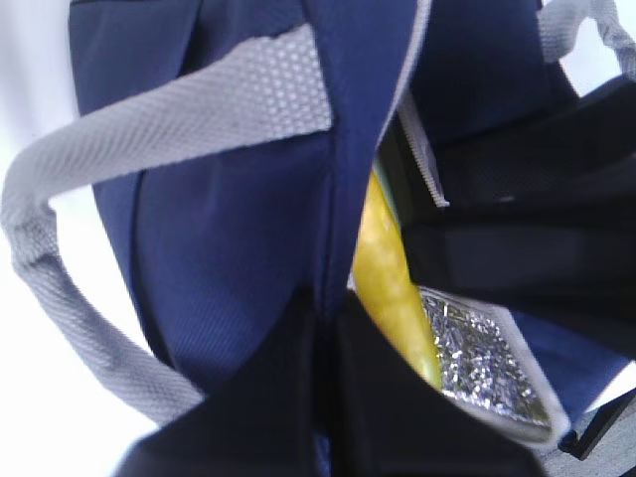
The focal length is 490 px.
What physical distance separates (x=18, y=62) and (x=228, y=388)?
10.12 inches

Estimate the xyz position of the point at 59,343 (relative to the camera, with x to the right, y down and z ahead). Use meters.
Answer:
(-0.150, 0.070, 0.287)

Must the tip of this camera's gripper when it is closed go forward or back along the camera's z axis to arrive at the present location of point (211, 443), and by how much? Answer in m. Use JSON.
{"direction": "back", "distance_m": 0.063}

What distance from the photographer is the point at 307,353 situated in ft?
0.286

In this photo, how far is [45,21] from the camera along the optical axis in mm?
259

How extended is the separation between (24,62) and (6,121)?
0.033 metres

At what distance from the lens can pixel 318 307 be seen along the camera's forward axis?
105 millimetres

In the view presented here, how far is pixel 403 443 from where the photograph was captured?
59 millimetres

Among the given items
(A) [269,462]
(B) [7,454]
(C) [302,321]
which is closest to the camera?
(A) [269,462]

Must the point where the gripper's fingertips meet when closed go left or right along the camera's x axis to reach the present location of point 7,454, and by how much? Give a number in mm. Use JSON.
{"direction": "left", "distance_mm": 185}

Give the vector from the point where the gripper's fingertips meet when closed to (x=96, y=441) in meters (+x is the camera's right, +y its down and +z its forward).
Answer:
(-0.139, 0.104, 0.184)

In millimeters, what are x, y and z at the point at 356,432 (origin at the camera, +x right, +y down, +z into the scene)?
(5, 28, 65)

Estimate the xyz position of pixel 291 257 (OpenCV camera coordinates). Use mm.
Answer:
(-6, 9, 117)

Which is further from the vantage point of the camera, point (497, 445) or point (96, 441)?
point (96, 441)

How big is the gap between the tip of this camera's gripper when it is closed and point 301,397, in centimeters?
4.9

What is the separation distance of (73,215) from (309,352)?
230mm

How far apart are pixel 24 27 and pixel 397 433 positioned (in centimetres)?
28.4

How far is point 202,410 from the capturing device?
0.067m

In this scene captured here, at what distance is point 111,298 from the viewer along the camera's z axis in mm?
290

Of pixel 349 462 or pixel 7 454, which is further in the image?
pixel 7 454

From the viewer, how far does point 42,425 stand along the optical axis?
0.958 feet

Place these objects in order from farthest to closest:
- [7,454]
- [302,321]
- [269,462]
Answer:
[7,454] > [302,321] > [269,462]

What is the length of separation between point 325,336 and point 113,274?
0.215 metres

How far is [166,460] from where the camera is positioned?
2.07 inches

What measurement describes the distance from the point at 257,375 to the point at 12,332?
0.260m

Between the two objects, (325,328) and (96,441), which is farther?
(96,441)

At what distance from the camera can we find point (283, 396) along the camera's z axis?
7.2 centimetres
